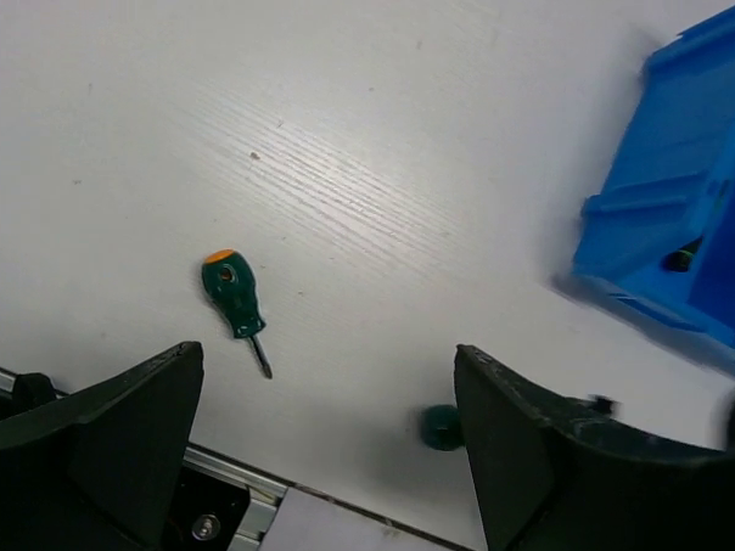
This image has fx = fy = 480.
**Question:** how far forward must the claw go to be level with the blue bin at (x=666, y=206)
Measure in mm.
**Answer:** Approximately 173 mm.

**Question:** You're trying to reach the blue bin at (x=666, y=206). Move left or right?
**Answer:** I'd say right.

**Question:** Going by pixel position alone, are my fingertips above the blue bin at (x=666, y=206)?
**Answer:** No.

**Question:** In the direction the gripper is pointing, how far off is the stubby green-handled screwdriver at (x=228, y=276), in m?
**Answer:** 0.129 m or so.

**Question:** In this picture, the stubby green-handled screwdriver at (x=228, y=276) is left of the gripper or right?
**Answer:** Confirmed: left.

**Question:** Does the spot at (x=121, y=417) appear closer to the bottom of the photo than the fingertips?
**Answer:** Yes.

